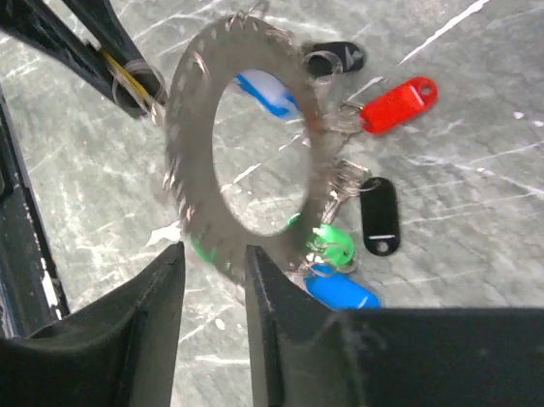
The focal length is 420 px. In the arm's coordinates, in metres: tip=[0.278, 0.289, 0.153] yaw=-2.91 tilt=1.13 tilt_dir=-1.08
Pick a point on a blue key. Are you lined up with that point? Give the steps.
Blue key: pixel (340, 293)
Going straight down, the gripper lands at: (321, 267)
Gap right in the picture ≈ 0.012 m
Gap up in the picture ≈ -0.015 m
Picture right, in the arm's axes = (cos(yaw), sin(yaw)) = (cos(-2.91), sin(-2.91)) = (-0.973, -0.230)
Picture up, in the arm's axes = (-sin(yaw), cos(yaw)) = (0.230, -0.973)
Move = gap right × picture right + gap up × picture up = 0.012 × (-0.973, -0.230) + (-0.015) × (0.230, -0.973) = (-0.015, 0.012) m
Target = tip + move = (0.278, 0.289) + (-0.015, 0.012) = (0.263, 0.301) m
Distance to move = √((-0.015)² + 0.012²) = 0.019 m
Lined up (within 0.02 m)? 0.019 < 0.02, so yes
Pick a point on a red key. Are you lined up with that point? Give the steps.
Red key: pixel (408, 100)
Going straight down, the gripper lands at: (321, 267)
Gap right in the picture ≈ 0.058 m
Gap up in the picture ≈ 0.097 m
Picture right, in the arm's axes = (cos(yaw), sin(yaw)) = (cos(-2.91), sin(-2.91)) = (-0.973, -0.230)
Picture up, in the arm's axes = (-sin(yaw), cos(yaw)) = (0.230, -0.973)
Move = gap right × picture right + gap up × picture up = 0.058 × (-0.973, -0.230) + 0.097 × (0.230, -0.973) = (-0.034, -0.108) m
Target = tip + move = (0.278, 0.289) + (-0.034, -0.108) = (0.244, 0.181) m
Distance to move = √((-0.034)² + (-0.108)²) = 0.113 m
Lined up (within 0.02 m)? 0.113 ≥ 0.02, so no
